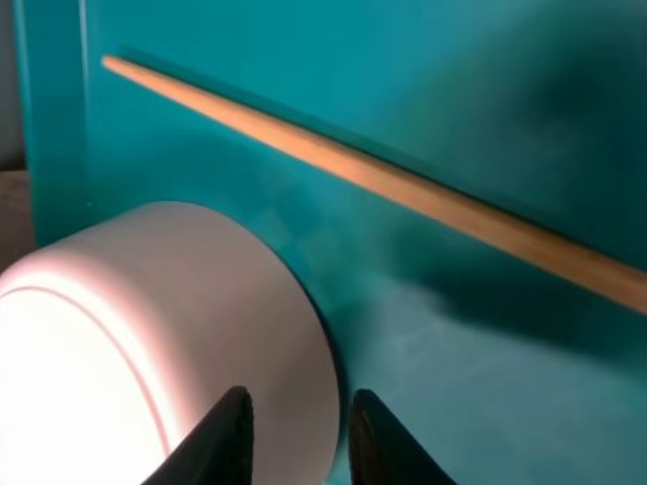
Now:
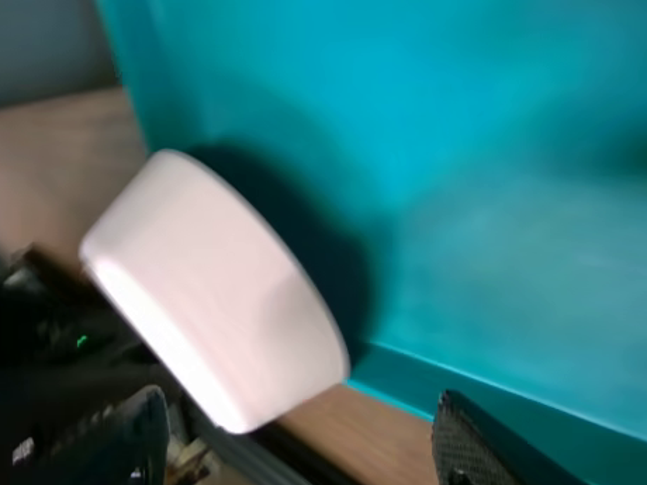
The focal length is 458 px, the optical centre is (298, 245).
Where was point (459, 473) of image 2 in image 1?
on the gripper
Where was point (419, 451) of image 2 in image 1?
out of view
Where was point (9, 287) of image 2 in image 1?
moved
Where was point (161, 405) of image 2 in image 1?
on the gripper
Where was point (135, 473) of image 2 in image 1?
on the gripper
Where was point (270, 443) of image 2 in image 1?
out of view
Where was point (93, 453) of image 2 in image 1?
on the gripper
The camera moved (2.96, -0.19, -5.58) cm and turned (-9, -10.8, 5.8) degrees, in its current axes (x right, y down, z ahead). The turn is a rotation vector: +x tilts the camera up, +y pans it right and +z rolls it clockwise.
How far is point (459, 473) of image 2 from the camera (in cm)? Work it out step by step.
In image 1: it moves with the camera, so can't triangulate
Estimated depth ≈ 8.0 cm
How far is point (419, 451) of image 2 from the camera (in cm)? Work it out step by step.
In image 1: out of view, so can't triangulate
Estimated depth ≈ 21.1 cm
